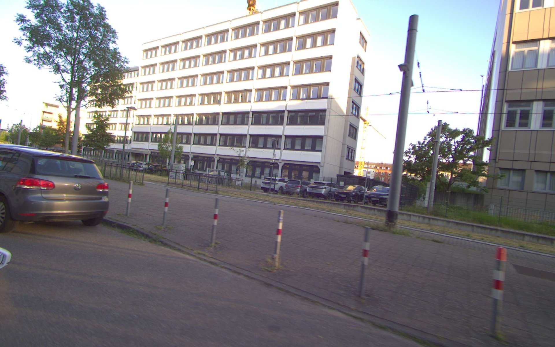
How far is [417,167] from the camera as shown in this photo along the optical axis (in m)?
21.3

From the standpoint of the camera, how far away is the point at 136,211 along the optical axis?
791cm

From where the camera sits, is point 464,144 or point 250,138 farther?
point 250,138

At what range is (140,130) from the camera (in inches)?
2193

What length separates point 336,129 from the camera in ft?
119

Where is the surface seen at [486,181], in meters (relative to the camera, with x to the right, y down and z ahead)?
(17.53, -0.01, 24.10)

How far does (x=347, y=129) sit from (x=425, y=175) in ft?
53.3

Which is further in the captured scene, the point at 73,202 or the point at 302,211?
the point at 302,211

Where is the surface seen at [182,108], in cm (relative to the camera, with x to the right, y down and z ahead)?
(-1654, -1214, 4919)

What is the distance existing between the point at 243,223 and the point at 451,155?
65.5ft

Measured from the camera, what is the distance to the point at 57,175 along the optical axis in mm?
5190

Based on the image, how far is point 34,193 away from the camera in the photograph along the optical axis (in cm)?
490

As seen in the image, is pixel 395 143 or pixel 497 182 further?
pixel 497 182

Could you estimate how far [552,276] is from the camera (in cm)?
575

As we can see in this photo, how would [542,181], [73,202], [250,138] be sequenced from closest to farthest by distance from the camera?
[73,202] < [542,181] < [250,138]

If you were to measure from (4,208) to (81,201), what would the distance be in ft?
3.54

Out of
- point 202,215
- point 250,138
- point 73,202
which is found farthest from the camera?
point 250,138

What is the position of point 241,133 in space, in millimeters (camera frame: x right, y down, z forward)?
(-5354, -6687, 41458)

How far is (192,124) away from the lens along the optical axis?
48.0 metres

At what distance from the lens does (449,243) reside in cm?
779

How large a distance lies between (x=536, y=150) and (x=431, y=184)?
7.92 m

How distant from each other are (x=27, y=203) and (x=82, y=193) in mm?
863

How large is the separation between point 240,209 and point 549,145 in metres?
25.1
